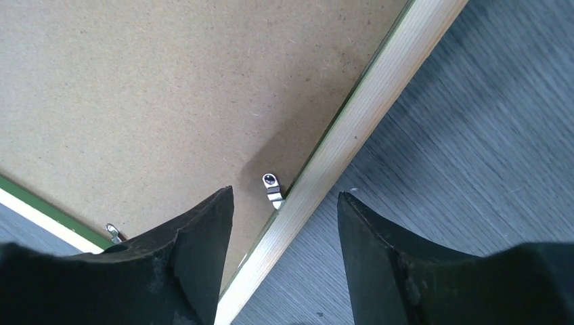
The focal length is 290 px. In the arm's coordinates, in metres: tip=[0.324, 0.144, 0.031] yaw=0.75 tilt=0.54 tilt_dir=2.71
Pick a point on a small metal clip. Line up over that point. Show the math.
Small metal clip: at (269, 179)
Spot straight below the gripper: (288, 185)
Error right in the image ≈ -0.011 m
Error up in the image ≈ 0.002 m
Image right, in the arm's axes = (cos(yaw), sin(yaw)) = (cos(0.75), sin(0.75)) = (0.732, 0.682)
Image up, in the arm's axes = (-sin(yaw), cos(yaw)) = (-0.682, 0.732)
Move = error right · image right + error up · image up = -0.011 · (0.732, 0.682) + 0.002 · (-0.682, 0.732) = (-0.009, -0.006) m
New position = tip + move = (0.324, 0.144) + (-0.009, -0.006) = (0.315, 0.138) m
Length of the move = √((-0.009)² + (-0.006)²) = 0.011 m
Already lined up (within 0.02 m)? 0.011 < 0.02, so yes
